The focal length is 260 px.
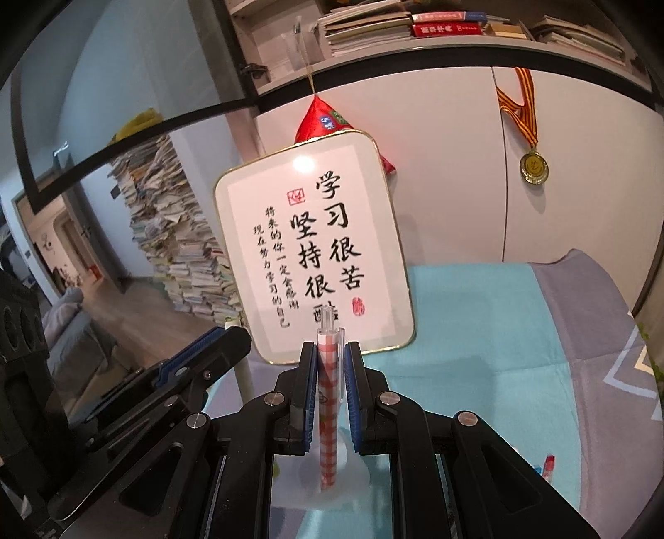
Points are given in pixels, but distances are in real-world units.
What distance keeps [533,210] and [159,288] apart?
2.475 meters

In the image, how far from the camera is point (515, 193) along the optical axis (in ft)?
1.261

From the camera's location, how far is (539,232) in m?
0.404

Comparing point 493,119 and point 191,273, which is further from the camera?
point 191,273

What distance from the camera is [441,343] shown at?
25.9 cm

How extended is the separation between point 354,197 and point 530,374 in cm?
25.7

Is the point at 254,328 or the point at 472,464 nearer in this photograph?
the point at 472,464

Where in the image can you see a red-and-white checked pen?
[328,398]

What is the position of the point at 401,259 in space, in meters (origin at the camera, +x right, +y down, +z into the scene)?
(0.072, -0.024, 0.249)

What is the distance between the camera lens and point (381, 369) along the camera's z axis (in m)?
0.258

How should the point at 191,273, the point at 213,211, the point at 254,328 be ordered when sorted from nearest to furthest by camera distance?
the point at 254,328, the point at 213,211, the point at 191,273

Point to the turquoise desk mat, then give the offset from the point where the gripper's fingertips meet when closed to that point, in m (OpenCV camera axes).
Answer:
(477, 332), offset (0.166, 0.019, 0.122)

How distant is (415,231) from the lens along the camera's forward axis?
0.532 meters

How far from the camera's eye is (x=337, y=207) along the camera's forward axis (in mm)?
248

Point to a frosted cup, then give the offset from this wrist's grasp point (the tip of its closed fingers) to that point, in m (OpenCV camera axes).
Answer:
(349, 460), offset (0.016, 0.120, 0.056)

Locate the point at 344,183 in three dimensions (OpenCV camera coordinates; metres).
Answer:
(0.015, -0.100, 0.241)

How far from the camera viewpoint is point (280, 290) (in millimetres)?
277

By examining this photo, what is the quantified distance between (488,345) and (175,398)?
0.281 m

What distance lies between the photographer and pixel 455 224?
1.586 feet

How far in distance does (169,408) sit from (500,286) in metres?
0.365
